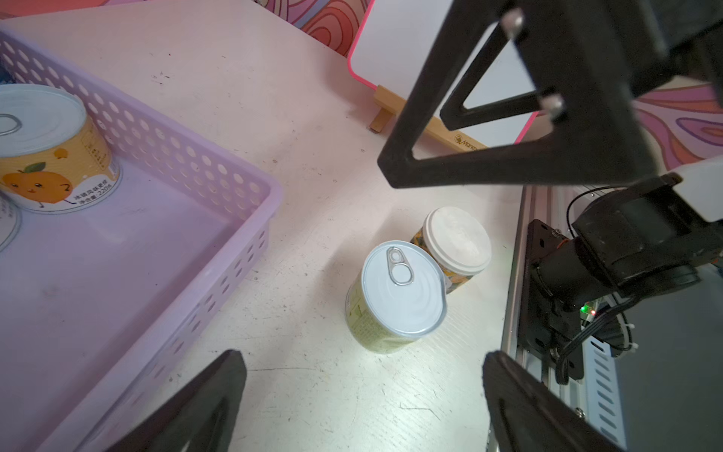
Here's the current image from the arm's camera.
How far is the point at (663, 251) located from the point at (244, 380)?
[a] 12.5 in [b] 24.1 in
[a] 12.5 in
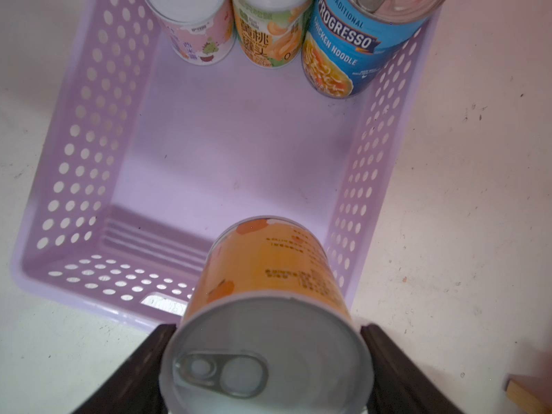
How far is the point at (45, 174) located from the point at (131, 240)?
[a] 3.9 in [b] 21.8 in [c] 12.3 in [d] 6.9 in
[a] 3.9 in
